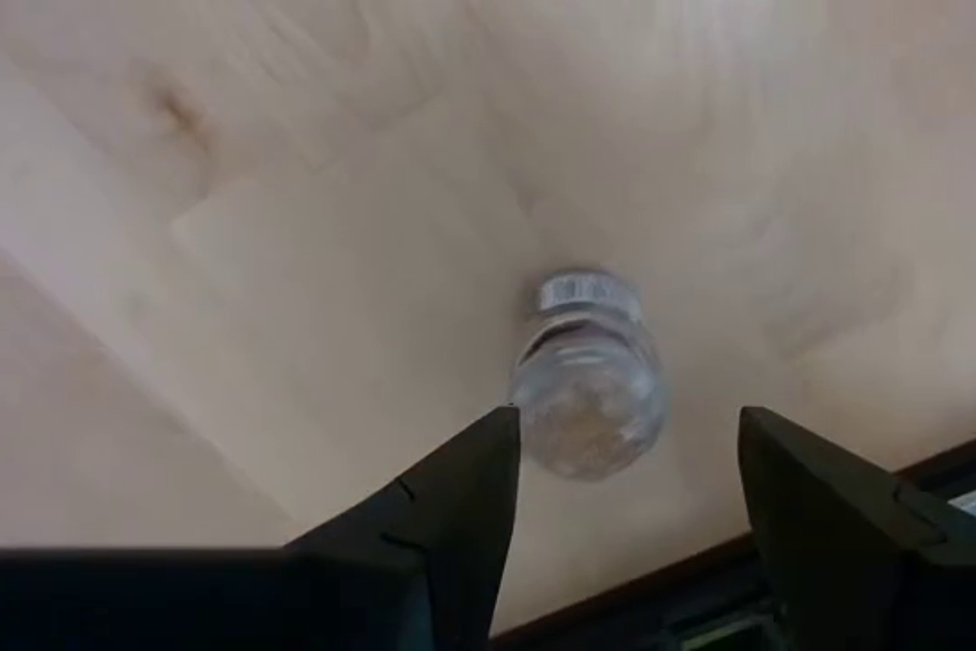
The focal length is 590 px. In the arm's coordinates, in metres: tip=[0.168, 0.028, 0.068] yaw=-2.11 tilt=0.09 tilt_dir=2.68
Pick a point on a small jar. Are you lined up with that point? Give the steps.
Small jar: at (590, 395)
Where the gripper would land: (617, 347)
Offset right in the image ≈ -0.007 m
Offset up in the image ≈ -0.008 m
Image right, in the arm's axes = (cos(yaw), sin(yaw)) = (cos(-2.11), sin(-2.11)) = (-0.513, -0.858)
Image up, in the arm's axes = (-sin(yaw), cos(yaw)) = (0.858, -0.513)
Move = offset right × image right + offset up × image up = -0.007 × (-0.513, -0.858) + (-0.008) × (0.858, -0.513) = (-0.003, 0.010) m
Target = tip + move = (0.168, 0.028) + (-0.003, 0.010) = (0.165, 0.038) m
Length of the move = √((-0.003)² + 0.010²) = 0.010 m
Lined up (within 0.02 m)? 0.010 < 0.02, so yes
